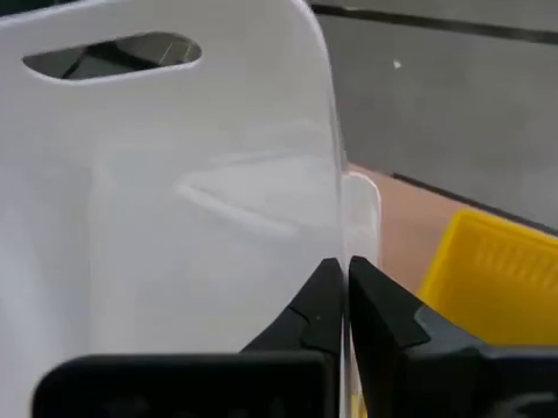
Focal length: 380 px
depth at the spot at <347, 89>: 172.1 centimetres.
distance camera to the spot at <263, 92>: 15.9 centimetres.
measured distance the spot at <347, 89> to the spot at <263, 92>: 167.1 centimetres.
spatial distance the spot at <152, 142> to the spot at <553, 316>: 26.6 centimetres.
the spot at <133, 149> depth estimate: 18.6 centimetres.
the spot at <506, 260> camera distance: 23.6 centimetres.
